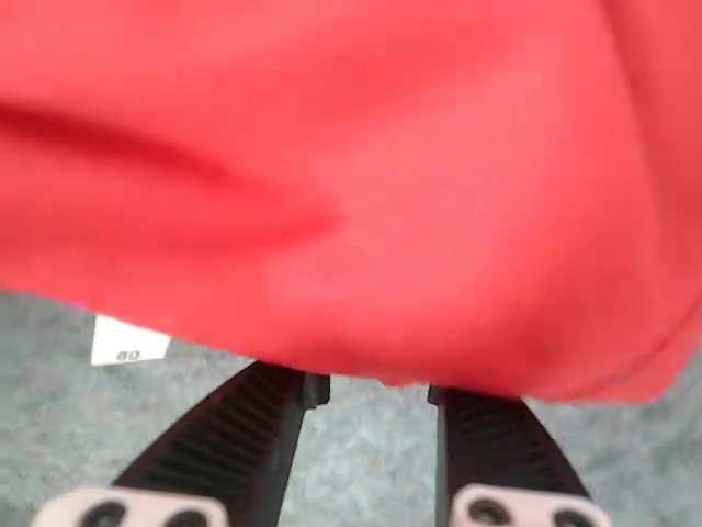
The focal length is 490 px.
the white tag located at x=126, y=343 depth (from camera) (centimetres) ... 14.9
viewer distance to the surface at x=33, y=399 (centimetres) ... 16.6
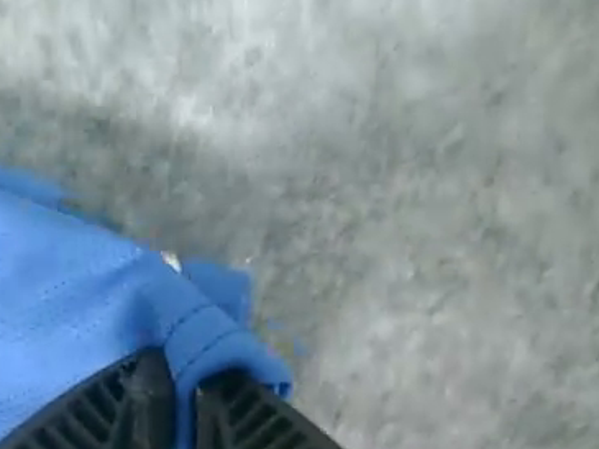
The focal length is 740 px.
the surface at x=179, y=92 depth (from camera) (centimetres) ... 14.7
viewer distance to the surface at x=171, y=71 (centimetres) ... 14.6
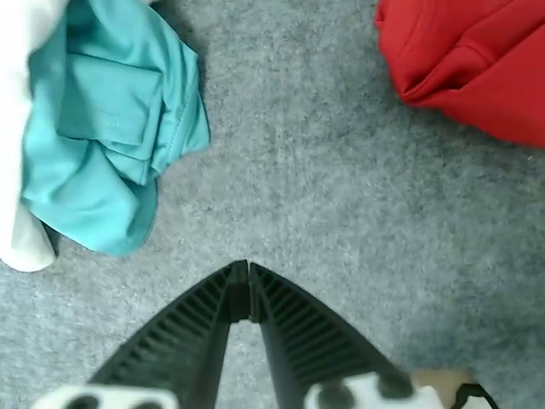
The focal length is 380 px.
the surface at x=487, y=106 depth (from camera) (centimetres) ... 19.4
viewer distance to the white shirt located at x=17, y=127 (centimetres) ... 19.7
